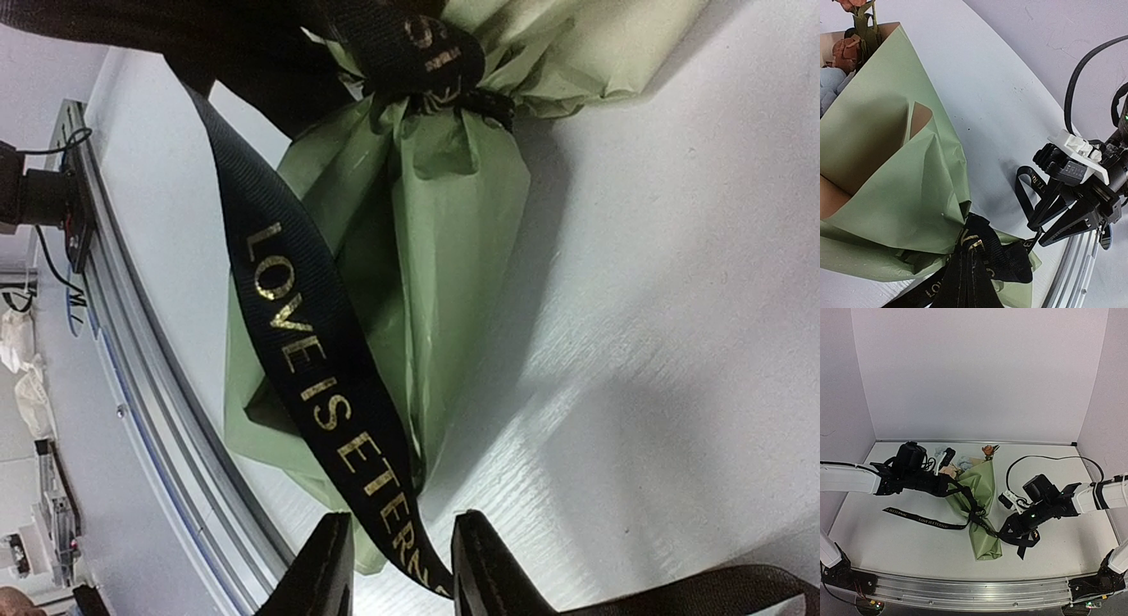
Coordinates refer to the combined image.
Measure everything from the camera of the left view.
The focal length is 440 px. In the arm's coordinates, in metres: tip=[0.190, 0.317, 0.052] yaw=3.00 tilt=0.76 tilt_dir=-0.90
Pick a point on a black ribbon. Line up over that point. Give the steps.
Black ribbon: pixel (307, 372)
Spot straight below the gripper: (502, 463)
Error right in the image ~ -0.015 m
Error up in the image ~ 0.037 m
Image right, in the arm's axes = (cos(yaw), sin(yaw)) = (cos(3.00), sin(3.00)) = (-0.990, 0.141)
Image up, in the arm's axes = (-sin(yaw), cos(yaw)) = (-0.141, -0.990)
Move = error right * image right + error up * image up = -0.015 * (-0.990, 0.141) + 0.037 * (-0.141, -0.990) = (0.010, -0.039) m
Goal = tip + move = (0.190, 0.317) + (0.010, -0.039) = (0.200, 0.278) m
Length of the move = sqrt(0.010**2 + (-0.039)**2) = 0.040 m
Lined up to begin with (within 0.02 m)? 0.040 >= 0.02, so no
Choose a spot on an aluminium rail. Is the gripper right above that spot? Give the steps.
Aluminium rail: pixel (141, 385)
Spot straight below the gripper: (502, 463)
Error right in the image ~ -0.264 m
Error up in the image ~ 0.001 m
Image right, in the arm's axes = (cos(yaw), sin(yaw)) = (cos(3.00), sin(3.00)) = (-0.990, 0.141)
Image up, in the arm's axes = (-sin(yaw), cos(yaw)) = (-0.141, -0.990)
Move = error right * image right + error up * image up = -0.264 * (-0.990, 0.141) + 0.001 * (-0.141, -0.990) = (0.261, -0.038) m
Goal = tip + move = (0.190, 0.317) + (0.261, -0.038) = (0.451, 0.279) m
Length of the move = sqrt(0.261**2 + (-0.038)**2) = 0.264 m
Lined up (within 0.02 m)? 0.264 >= 0.02, so no
